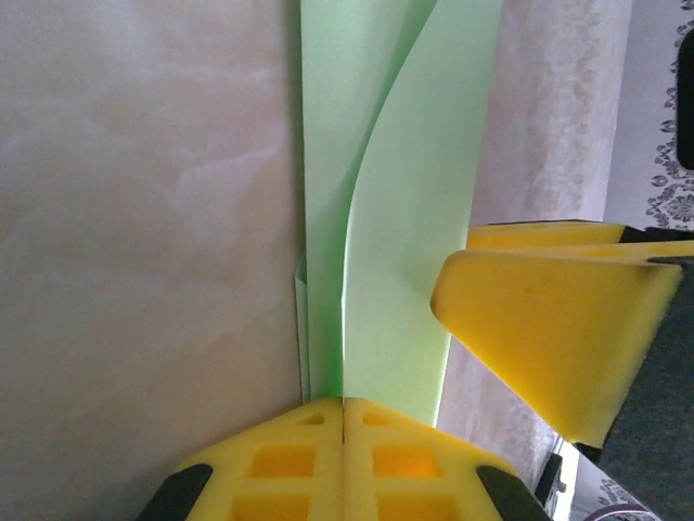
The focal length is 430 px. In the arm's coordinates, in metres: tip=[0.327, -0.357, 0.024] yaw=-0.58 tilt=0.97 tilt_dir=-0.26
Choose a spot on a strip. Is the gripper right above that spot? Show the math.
Strip: pixel (402, 218)
Spot straight below the gripper: (317, 409)
Gap right in the image ≈ 0.016 m
Gap up in the image ≈ 0.043 m
Image right, in the arm's axes = (cos(yaw), sin(yaw)) = (cos(-0.58), sin(-0.58)) = (0.836, -0.548)
Image up, in the arm's axes = (-sin(yaw), cos(yaw)) = (0.548, 0.836)
Move = gap right · image right + gap up · image up = 0.016 · (0.836, -0.548) + 0.043 · (0.548, 0.836) = (0.037, 0.027) m
Goal = tip + move = (0.327, -0.357) + (0.037, 0.027) = (0.364, -0.330) m
Distance to move = √(0.037² + 0.027²) = 0.046 m
Lined up (within 0.02 m)? 0.046 ≥ 0.02, so no
